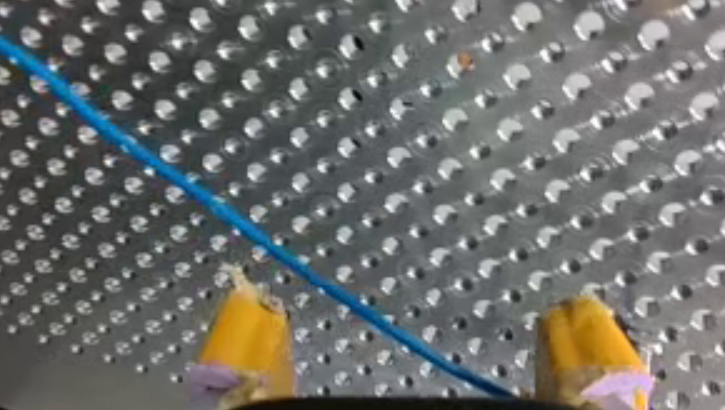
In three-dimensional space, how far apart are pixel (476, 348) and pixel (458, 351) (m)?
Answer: Somewhere around 0.008 m.
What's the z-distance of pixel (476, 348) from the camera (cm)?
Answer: Close to 31.9 cm.
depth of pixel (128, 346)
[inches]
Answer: 15.7 in or so.
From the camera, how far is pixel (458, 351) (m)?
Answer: About 0.322 m.
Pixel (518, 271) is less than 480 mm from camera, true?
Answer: yes
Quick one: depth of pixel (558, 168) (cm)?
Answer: About 26.6 cm.
